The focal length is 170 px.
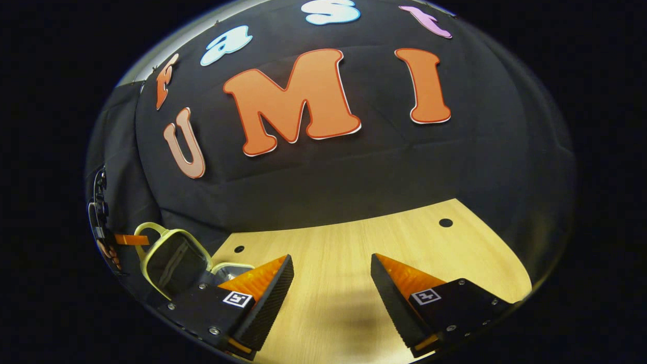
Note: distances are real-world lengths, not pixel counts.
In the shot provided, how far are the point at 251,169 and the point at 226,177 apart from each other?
12.2 cm

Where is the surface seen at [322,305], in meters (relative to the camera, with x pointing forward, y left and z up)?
(0.316, 0.006, -0.356)

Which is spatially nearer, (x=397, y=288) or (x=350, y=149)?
(x=397, y=288)

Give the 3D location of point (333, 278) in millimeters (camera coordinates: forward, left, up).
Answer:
(402, -28, -309)

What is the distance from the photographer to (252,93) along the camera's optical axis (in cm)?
38.2

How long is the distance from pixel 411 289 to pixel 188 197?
2.887 feet

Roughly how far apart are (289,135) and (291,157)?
77 mm

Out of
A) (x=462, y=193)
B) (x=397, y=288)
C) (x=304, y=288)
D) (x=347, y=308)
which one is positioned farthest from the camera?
(x=462, y=193)

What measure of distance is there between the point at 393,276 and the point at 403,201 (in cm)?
52.9

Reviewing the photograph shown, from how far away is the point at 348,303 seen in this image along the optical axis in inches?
12.14

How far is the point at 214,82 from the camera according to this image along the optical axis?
35.7 centimetres

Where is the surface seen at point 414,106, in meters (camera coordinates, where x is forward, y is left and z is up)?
(0.381, -0.258, 0.248)

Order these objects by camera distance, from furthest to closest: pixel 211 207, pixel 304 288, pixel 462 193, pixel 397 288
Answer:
1. pixel 211 207
2. pixel 462 193
3. pixel 304 288
4. pixel 397 288

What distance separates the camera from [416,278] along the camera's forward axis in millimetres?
87

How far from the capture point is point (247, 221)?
0.658 meters

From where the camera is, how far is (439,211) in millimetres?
530

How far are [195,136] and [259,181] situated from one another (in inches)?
12.58

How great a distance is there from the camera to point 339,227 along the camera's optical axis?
2.043 feet

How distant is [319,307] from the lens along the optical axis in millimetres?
310

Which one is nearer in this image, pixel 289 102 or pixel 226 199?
pixel 289 102

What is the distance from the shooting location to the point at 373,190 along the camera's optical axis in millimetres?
541

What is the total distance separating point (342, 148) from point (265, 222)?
46.3 centimetres
